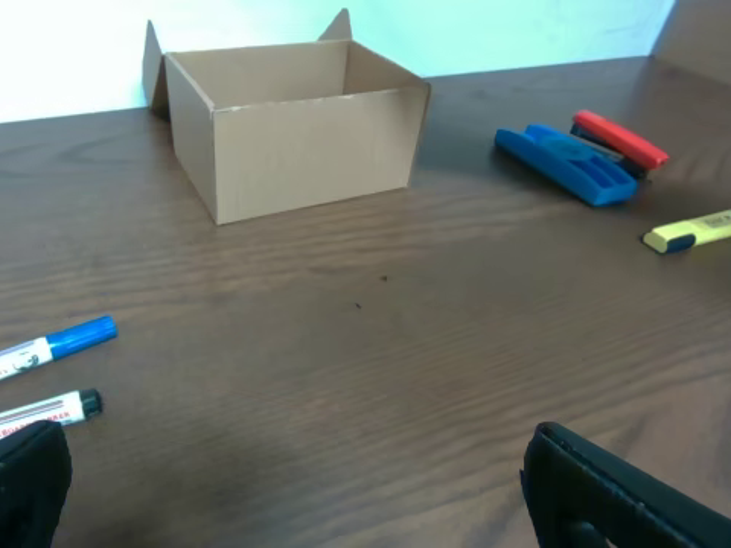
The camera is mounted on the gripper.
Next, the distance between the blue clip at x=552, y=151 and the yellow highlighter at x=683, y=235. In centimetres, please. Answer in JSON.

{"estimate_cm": 14.0}

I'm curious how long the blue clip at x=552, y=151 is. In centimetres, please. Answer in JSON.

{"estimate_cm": 12.0}

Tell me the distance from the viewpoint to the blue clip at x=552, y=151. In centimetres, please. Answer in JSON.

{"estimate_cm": 49.2}

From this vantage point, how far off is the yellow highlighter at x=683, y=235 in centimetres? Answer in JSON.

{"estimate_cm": 40.9}

